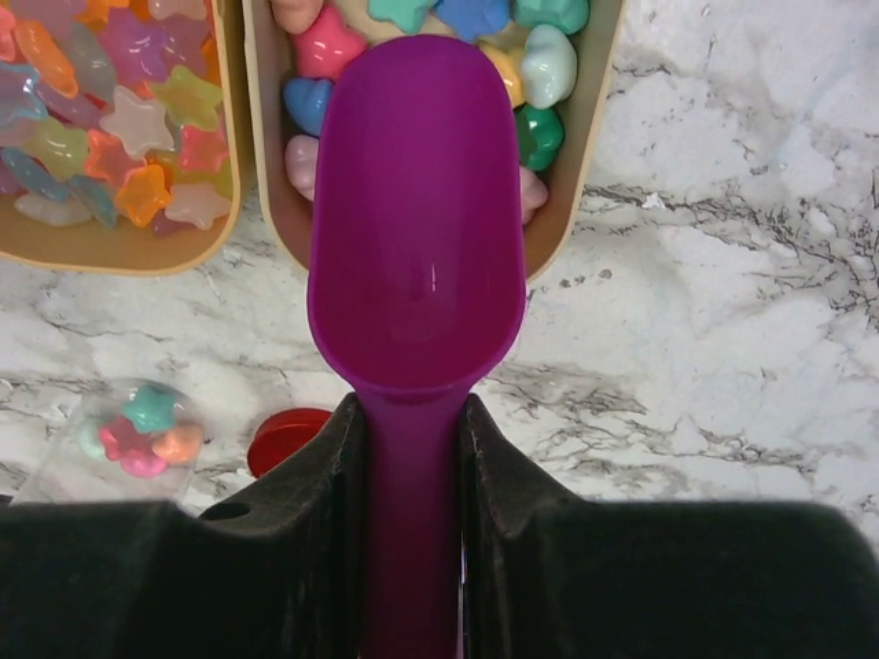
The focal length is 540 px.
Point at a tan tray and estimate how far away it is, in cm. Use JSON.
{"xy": [129, 250], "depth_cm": 18.8}
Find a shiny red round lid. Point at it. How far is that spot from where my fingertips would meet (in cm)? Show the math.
Where the fingertips would meet: pixel (422, 404), depth: about 14.9 cm
Shiny red round lid: pixel (291, 429), depth: about 28.3 cm
Forward = object depth - fingertip depth = 28.3 - 14.9 = 13.4 cm
Right of the fingertips: about -7.4 cm
Down from the fingertips: about 3.1 cm
Distance = sqrt(forward^2 + right^2 + down^2) = sqrt(13.4^2 + (-7.4)^2 + 3.1^2) = 15.6 cm
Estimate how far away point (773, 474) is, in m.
0.349
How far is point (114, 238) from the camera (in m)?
0.192
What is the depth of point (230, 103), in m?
0.149
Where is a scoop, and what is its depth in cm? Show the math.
Position in the image: (416, 282)
Edge pixels: (317, 347), (510, 347)
Size in pixels = 510 - 317 = 193 px
Actual size: about 4.9 cm
Distance from the camera = focal length * actual size / size in pixels = 540 * 4.9 / 193 = 13.7 cm
